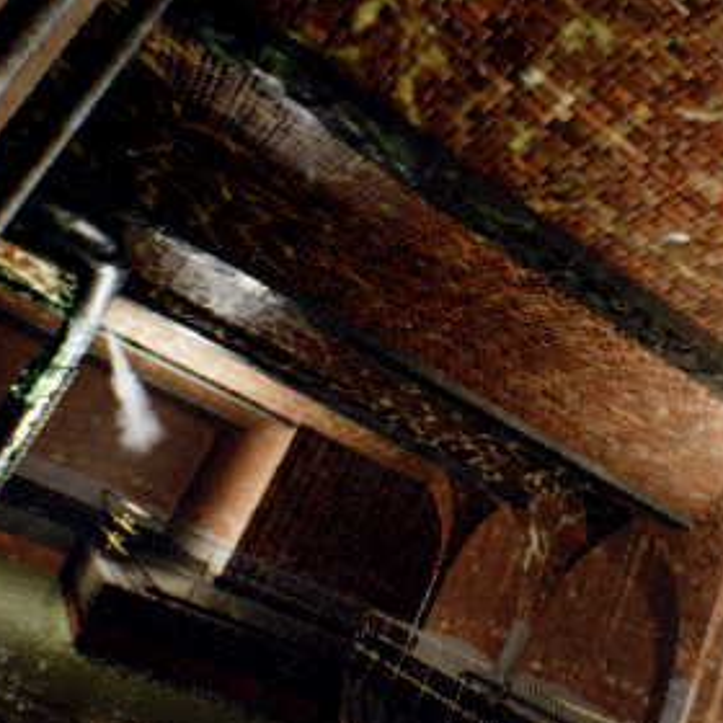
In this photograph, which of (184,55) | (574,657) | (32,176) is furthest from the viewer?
(574,657)

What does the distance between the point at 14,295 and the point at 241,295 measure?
11636 mm

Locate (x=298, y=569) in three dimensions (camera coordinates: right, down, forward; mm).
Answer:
(-1252, 4777, 20164)

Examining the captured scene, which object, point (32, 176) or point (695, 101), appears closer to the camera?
point (32, 176)

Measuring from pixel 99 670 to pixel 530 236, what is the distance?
45.4 ft

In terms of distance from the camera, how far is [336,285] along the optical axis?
9.93 metres

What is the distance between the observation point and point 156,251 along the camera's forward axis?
13080mm

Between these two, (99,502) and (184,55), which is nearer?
(184,55)

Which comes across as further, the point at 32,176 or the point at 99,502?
the point at 99,502

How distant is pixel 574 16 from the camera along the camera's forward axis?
425cm

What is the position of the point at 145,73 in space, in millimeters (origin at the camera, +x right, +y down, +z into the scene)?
(-1768, -2503, 7627)

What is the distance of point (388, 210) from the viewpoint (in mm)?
7754

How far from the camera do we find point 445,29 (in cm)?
473

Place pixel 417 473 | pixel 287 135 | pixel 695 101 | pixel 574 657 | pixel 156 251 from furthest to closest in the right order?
pixel 417 473 → pixel 574 657 → pixel 156 251 → pixel 287 135 → pixel 695 101

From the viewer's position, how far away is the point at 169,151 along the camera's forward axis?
884 cm

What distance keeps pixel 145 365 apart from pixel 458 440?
37.2 feet

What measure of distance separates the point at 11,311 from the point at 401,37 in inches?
816

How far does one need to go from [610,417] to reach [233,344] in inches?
288

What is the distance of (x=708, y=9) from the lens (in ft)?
12.3

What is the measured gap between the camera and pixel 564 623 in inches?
618

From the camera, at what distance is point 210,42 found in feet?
18.2

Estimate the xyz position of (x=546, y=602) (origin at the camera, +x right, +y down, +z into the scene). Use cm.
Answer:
(381, 489, 1656)

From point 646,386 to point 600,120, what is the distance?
4660 millimetres
